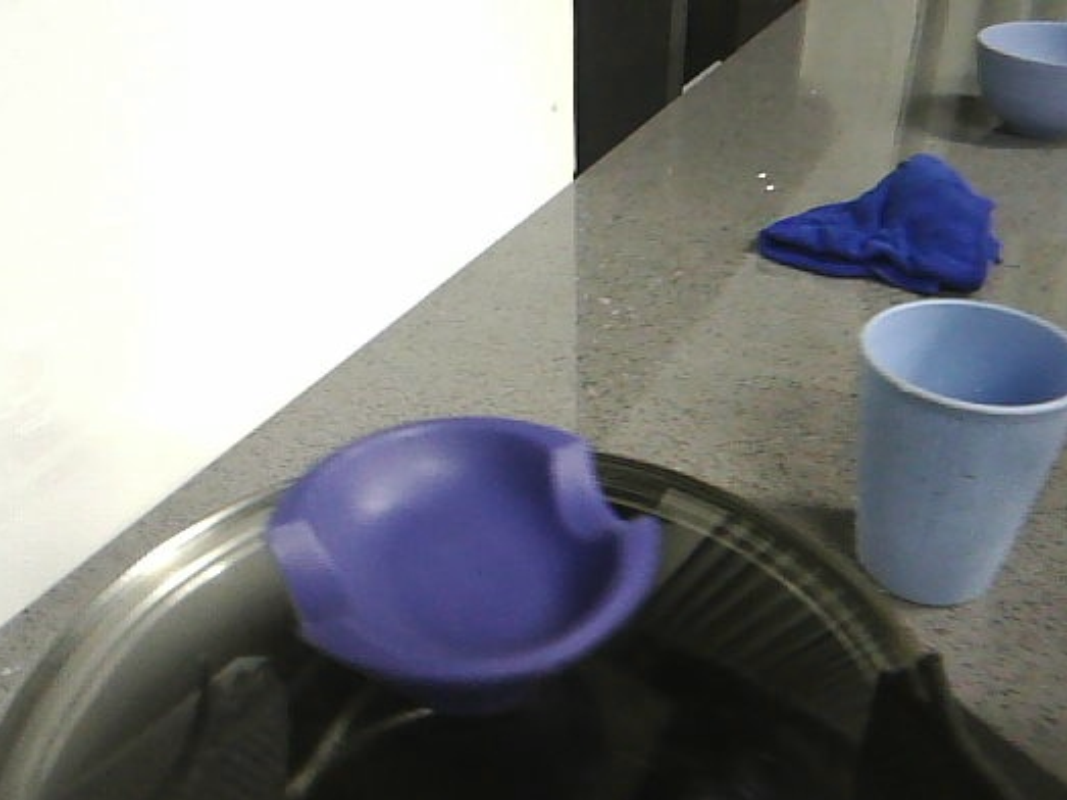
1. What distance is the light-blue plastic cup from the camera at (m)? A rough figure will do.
0.37 m
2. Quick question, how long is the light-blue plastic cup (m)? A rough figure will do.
0.12 m
